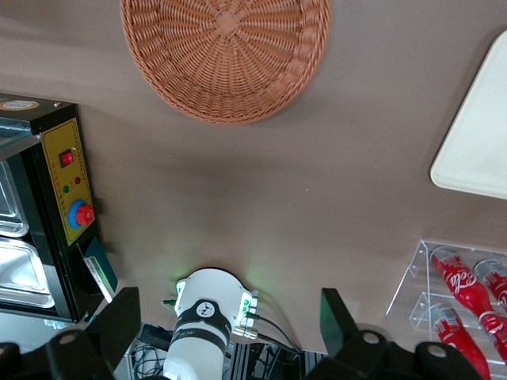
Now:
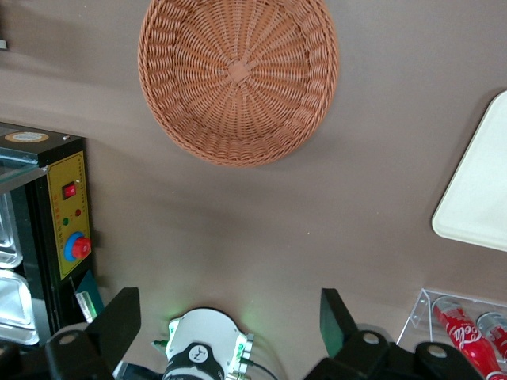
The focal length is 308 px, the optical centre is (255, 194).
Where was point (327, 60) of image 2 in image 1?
[319, 5]
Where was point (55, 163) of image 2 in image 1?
[48, 130]
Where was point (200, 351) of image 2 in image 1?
[206, 307]
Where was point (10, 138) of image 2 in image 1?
[1, 107]
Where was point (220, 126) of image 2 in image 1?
[212, 83]
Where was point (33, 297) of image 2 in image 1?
[44, 263]
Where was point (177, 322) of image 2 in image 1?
[183, 283]
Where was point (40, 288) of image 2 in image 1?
[49, 254]
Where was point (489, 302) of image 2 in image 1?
[486, 249]
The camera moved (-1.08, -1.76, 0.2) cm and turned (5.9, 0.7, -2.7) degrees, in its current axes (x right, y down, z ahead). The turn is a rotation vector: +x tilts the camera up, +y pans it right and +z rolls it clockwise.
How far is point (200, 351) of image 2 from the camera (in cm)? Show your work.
Same point in image 1: (206, 307)
Lens distortion: small
Without the rotation = (206, 307) rotated by (-5.9, -0.7, 2.7) degrees = (194, 342)
Shift in y = 342 − 351 = -9 px, too small to triangulate
Depth ≈ 59.9 cm
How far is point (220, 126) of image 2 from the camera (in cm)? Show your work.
Same point in image 1: (212, 83)
Lens distortion: small
Without the rotation = (212, 83) rotated by (-5.9, -0.7, 2.7) degrees = (214, 116)
Shift in y = 116 − 126 = -10 px
Pixels from centre = 116 − 194 = -78 px
Depth = (focal length × move down − pixels from centre × move ahead) / shift = (308 × (-1.76) − (-78) × 0.2) / (-10) = (-542.08 − (-15.6)) / (-10) = -526.48 / (-10) = 52.6 cm
